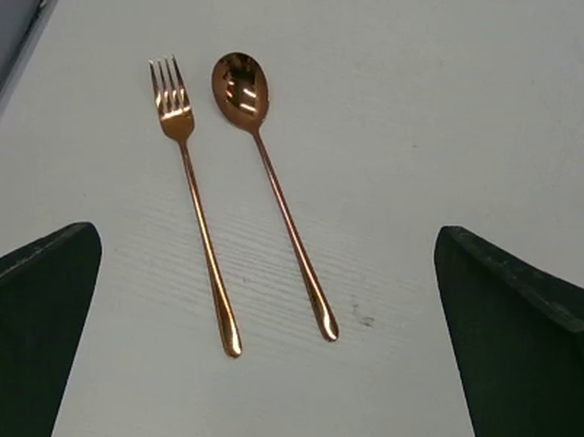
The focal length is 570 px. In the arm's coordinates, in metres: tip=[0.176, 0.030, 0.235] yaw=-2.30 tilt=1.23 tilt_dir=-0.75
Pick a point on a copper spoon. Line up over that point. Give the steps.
Copper spoon: pixel (241, 85)
Going straight down, the gripper lands at: (258, 319)
Gap right in the image ≈ -0.015 m
Gap up in the image ≈ 0.157 m
Image right, in the arm's axes = (cos(yaw), sin(yaw)) = (cos(-2.30), sin(-2.30)) = (-0.666, -0.746)
Image up, in the arm's axes = (-sin(yaw), cos(yaw)) = (0.746, -0.666)
Move = gap right × image right + gap up × image up = -0.015 × (-0.666, -0.746) + 0.157 × (0.746, -0.666) = (0.127, -0.093) m
Goal = tip + move = (0.176, 0.030) + (0.127, -0.093) = (0.303, -0.063) m
Distance to move = √(0.127² + (-0.093)²) = 0.157 m
Lined up already (within 0.02 m)? 0.157 ≥ 0.02, so no
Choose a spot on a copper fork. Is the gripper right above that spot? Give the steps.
Copper fork: pixel (172, 102)
Going straight down, the gripper lands at: (258, 319)
Gap right in the image ≈ -0.064 m
Gap up in the image ≈ 0.148 m
Image right, in the arm's axes = (cos(yaw), sin(yaw)) = (cos(-2.30), sin(-2.30)) = (-0.666, -0.746)
Image up, in the arm's axes = (-sin(yaw), cos(yaw)) = (0.746, -0.666)
Move = gap right × image right + gap up × image up = -0.064 × (-0.666, -0.746) + 0.148 × (0.746, -0.666) = (0.153, -0.051) m
Goal = tip + move = (0.176, 0.030) + (0.153, -0.051) = (0.329, -0.021) m
Distance to move = √(0.153² + (-0.051)²) = 0.161 m
Lined up (within 0.02 m)? 0.161 ≥ 0.02, so no
